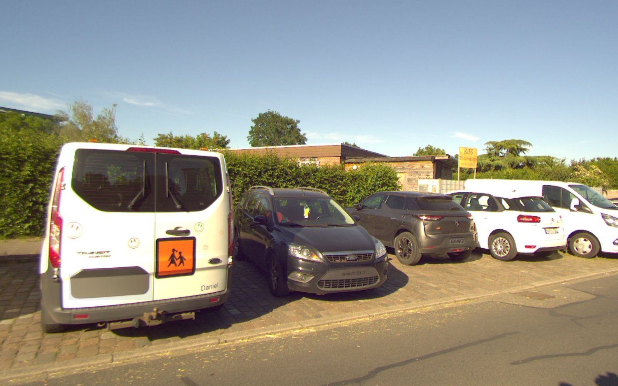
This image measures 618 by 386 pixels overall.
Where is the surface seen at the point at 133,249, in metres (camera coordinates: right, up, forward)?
(-1.69, -0.53, 3.72)

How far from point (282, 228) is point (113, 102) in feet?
209

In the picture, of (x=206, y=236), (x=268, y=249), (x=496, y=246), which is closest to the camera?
(x=206, y=236)

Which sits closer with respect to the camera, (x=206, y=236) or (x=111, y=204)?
(x=111, y=204)

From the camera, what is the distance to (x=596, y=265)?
867 centimetres

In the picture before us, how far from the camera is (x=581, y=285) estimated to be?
6934 mm

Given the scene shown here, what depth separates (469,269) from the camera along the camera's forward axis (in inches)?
310

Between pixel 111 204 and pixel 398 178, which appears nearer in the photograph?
pixel 111 204

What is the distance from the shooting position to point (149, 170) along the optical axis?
12.6 feet

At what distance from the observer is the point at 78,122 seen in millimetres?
54483

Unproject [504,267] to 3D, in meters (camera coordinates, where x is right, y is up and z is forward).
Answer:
(4.20, -1.55, 8.18)

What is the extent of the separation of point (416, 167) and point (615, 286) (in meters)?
11.2

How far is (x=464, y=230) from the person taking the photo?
820cm

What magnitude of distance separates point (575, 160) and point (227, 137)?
52556mm

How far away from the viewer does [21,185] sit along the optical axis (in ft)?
30.5

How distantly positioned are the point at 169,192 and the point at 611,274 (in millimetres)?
8720

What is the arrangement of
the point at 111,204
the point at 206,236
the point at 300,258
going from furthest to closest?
1. the point at 300,258
2. the point at 206,236
3. the point at 111,204

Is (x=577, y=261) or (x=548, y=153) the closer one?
(x=577, y=261)

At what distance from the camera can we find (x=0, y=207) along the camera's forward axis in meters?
9.27

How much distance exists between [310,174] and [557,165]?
2359cm

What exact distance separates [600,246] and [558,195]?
2693 millimetres

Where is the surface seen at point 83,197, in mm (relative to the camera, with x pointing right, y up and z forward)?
(-2102, -37, 3601)

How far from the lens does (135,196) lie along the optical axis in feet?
12.3
